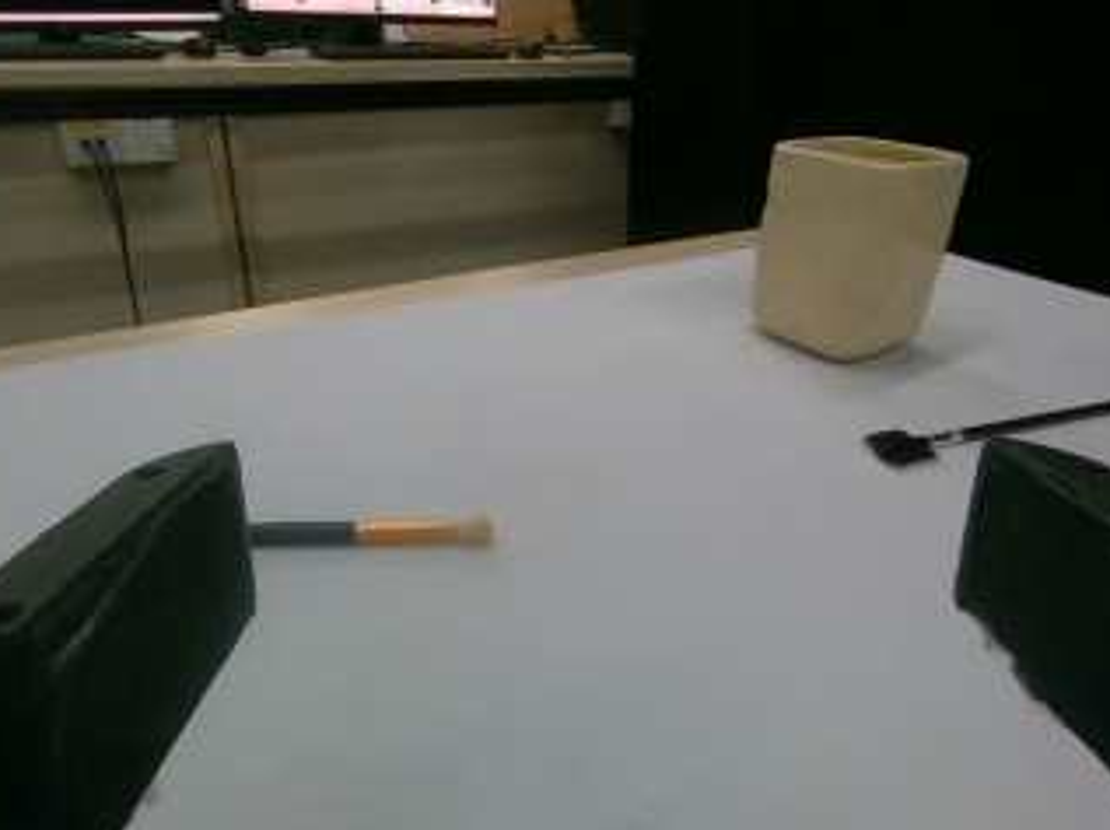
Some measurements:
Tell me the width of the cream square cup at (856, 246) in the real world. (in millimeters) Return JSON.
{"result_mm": 101}
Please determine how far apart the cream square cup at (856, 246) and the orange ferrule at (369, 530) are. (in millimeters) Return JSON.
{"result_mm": 290}
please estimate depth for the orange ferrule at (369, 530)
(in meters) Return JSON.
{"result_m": 0.275}
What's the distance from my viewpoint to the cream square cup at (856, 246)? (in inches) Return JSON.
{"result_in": 15.6}
